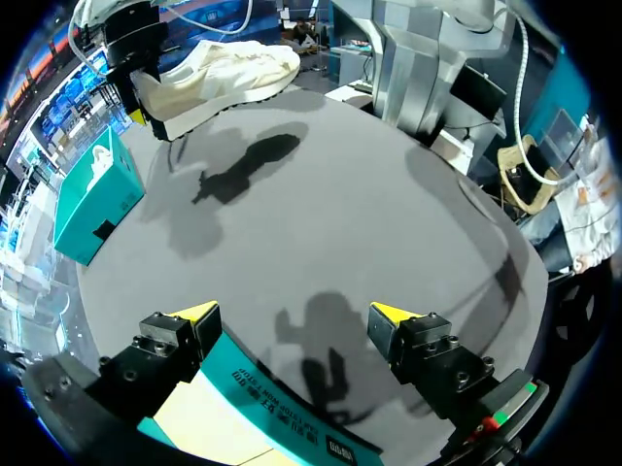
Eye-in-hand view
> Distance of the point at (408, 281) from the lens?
30.7 cm.
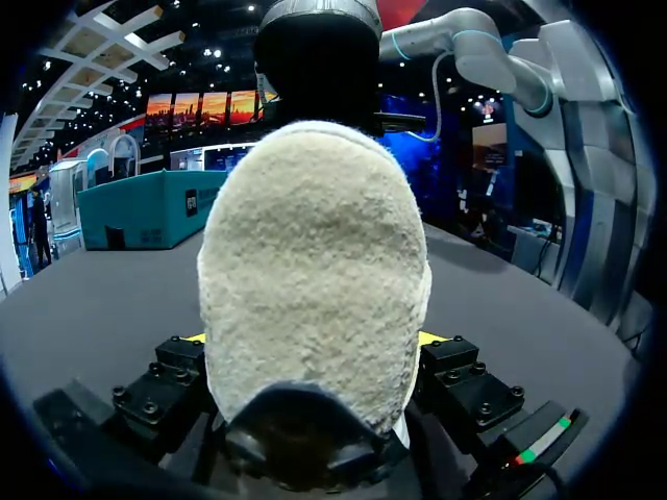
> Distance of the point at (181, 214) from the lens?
36.1 cm.
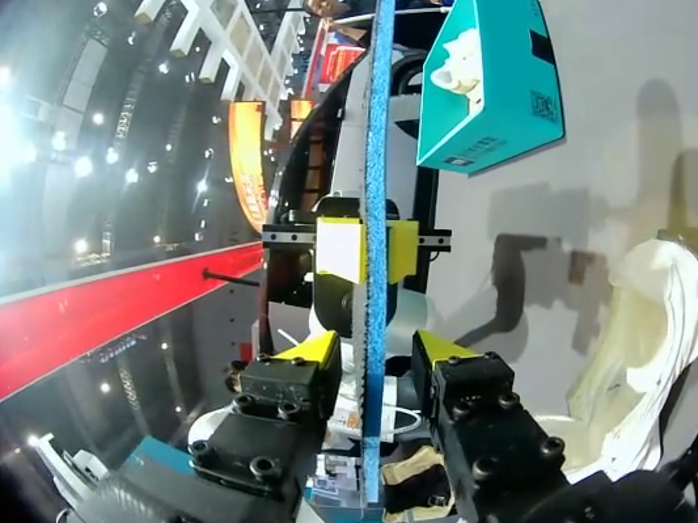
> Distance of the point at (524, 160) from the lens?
38.5 cm.
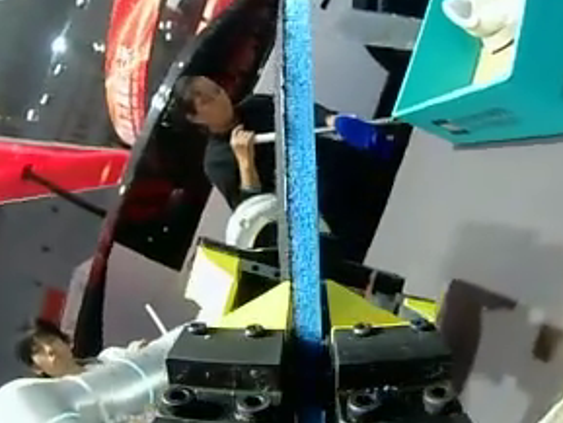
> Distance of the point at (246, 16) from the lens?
251.2 cm.
